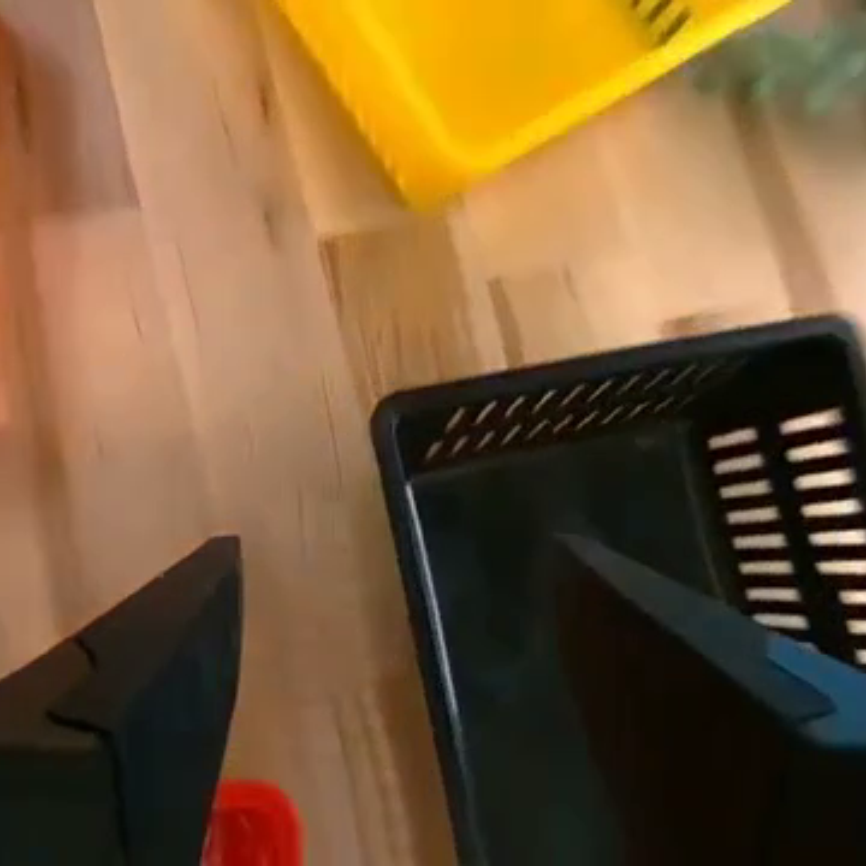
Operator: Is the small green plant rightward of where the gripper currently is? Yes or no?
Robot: Yes
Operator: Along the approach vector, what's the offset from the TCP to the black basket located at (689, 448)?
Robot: 109 mm.
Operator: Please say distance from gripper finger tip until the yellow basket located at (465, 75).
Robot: roughly 173 mm
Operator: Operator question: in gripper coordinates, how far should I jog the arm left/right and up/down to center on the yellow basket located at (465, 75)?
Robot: You'd move 30 mm right and 74 mm up.
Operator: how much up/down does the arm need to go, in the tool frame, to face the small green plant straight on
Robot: Target offset 76 mm up.
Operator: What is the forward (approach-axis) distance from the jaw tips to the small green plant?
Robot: Around 150 mm forward.
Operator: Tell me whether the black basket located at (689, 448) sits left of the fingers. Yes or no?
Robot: No
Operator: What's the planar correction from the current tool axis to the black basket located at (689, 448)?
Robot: You'd move 92 mm right and 25 mm down.
